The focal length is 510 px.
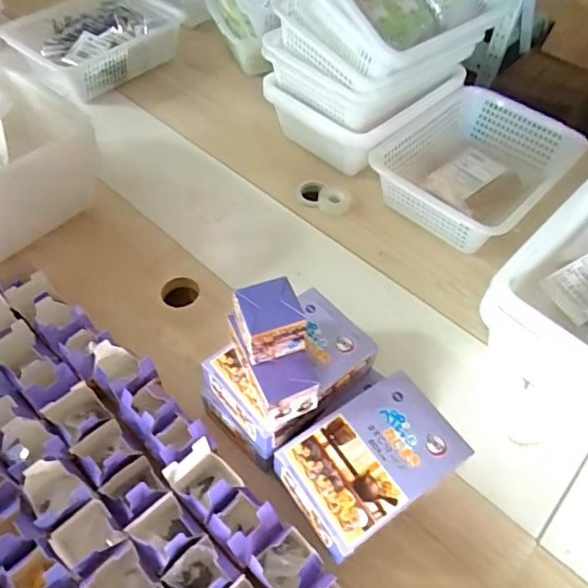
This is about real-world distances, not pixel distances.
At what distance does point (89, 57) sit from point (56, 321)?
2.215ft

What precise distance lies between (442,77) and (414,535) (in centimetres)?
81.1

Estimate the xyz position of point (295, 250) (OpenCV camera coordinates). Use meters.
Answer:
(0.003, -0.072, 0.845)

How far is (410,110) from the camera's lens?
0.955 meters

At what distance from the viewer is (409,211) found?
0.908 meters

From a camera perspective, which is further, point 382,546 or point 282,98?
point 282,98

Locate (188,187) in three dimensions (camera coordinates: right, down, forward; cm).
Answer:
(-21.2, -21.4, 101.4)

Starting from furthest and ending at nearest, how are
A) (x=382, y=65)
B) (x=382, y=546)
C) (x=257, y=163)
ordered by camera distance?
(x=257, y=163), (x=382, y=65), (x=382, y=546)

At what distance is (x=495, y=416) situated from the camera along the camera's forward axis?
70.5cm

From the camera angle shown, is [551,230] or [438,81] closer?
[551,230]

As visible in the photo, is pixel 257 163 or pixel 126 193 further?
pixel 257 163

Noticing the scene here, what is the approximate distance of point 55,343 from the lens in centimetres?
66.7

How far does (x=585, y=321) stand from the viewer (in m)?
0.676

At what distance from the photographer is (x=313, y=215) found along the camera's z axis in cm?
96.5

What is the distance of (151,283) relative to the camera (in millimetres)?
835

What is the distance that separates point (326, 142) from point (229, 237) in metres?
0.261

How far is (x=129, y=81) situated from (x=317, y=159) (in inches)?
19.29

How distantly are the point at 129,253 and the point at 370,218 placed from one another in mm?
448

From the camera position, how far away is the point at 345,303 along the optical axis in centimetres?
82.5

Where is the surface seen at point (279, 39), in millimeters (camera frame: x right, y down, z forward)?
(-28, -501, 994)

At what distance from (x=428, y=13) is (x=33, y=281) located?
781mm

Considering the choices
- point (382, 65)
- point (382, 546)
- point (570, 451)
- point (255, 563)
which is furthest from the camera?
point (382, 65)

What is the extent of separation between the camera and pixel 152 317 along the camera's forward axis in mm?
819
